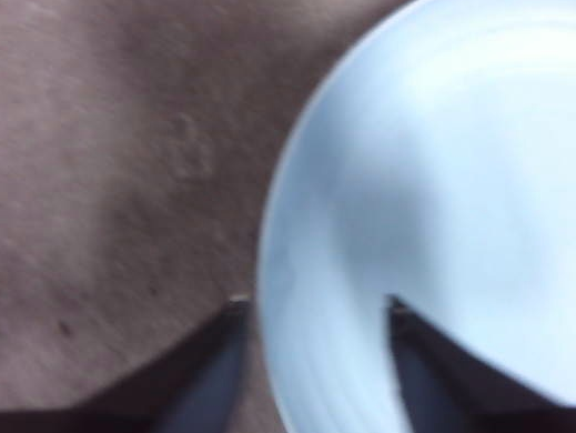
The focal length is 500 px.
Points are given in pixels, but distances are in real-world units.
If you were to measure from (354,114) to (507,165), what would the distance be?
0.059m

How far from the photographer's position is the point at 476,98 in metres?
0.176

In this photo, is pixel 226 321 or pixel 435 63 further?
pixel 435 63

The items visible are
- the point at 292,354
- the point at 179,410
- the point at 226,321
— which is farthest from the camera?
the point at 292,354

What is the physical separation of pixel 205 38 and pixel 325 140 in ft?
0.206

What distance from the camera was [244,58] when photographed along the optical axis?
0.603 feet

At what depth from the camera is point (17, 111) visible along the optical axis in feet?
0.592

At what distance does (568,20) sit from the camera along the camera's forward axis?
0.169 metres

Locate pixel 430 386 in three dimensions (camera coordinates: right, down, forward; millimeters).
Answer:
(28, 33, 98)

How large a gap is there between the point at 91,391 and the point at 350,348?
0.085 meters

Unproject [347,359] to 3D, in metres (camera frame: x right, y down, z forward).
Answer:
(0.020, 0.047, 0.166)

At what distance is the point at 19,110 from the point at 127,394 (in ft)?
0.436

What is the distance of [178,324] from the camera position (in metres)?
0.172

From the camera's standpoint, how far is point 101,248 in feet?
0.574

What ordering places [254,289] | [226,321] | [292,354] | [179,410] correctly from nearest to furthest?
[179,410] → [226,321] → [292,354] → [254,289]

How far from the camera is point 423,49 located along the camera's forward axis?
165 mm

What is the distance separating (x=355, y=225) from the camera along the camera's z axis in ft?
0.562

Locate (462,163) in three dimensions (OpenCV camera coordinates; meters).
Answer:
(0.062, -0.019, 0.175)

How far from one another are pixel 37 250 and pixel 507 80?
0.173 meters

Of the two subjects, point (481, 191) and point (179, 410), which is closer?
point (179, 410)

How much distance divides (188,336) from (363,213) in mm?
84

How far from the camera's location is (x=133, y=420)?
0.073 m

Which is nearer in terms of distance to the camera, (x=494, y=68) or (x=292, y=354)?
(x=292, y=354)
